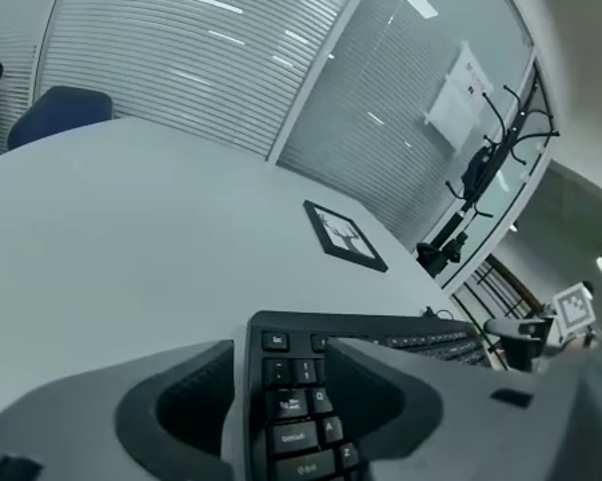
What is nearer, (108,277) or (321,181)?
(108,277)

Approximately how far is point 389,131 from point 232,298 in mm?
921

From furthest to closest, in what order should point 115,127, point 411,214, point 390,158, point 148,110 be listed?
point 411,214 → point 390,158 → point 148,110 → point 115,127

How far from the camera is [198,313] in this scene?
0.540 feet

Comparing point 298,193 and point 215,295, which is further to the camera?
point 298,193

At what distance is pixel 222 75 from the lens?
0.531 m

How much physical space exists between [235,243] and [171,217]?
0.328 feet

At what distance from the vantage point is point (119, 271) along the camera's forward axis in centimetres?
14.7

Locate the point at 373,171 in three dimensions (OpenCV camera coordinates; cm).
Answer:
(33.9, -31.8, 89.0)

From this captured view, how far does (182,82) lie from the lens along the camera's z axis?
1.653 ft

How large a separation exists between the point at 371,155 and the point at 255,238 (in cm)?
76.2

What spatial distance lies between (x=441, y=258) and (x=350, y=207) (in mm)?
483

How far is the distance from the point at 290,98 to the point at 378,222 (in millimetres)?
581

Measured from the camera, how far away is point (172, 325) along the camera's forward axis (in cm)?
14.3

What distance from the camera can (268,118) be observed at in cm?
65.9

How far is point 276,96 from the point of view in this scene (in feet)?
2.035

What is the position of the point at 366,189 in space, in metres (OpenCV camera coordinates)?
(0.317, -0.246, 0.937)

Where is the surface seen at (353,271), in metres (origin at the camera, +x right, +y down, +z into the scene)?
(0.095, 0.057, 0.361)

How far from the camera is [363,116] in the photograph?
733 mm

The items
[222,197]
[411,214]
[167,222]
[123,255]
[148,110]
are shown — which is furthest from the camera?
[411,214]

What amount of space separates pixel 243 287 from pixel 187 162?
0.381 m

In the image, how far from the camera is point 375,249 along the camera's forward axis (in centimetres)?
52.1
